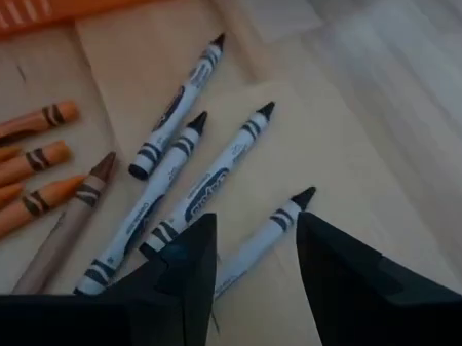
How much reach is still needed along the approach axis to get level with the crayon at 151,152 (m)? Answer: 0.039
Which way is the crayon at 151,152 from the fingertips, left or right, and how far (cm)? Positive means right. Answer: -4.2
